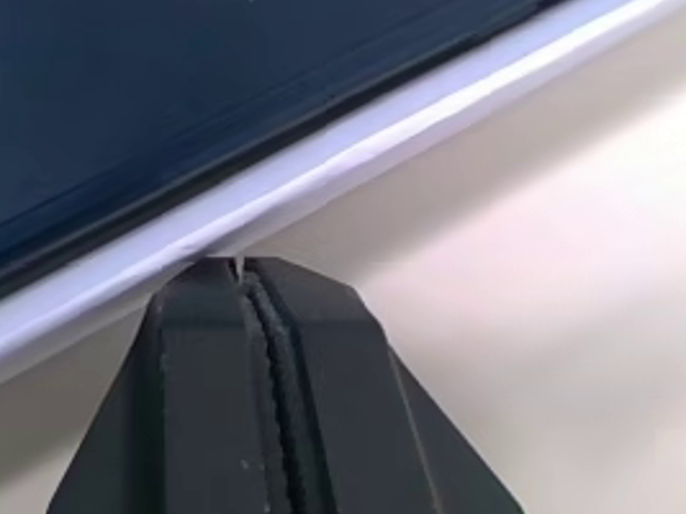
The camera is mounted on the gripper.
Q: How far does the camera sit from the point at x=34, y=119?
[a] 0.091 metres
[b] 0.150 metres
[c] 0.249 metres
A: a
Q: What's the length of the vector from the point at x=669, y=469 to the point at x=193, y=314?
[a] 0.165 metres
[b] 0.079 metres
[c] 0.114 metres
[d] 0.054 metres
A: b
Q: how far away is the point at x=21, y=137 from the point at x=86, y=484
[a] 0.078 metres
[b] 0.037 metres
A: b
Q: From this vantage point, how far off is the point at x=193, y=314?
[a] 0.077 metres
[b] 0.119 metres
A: a
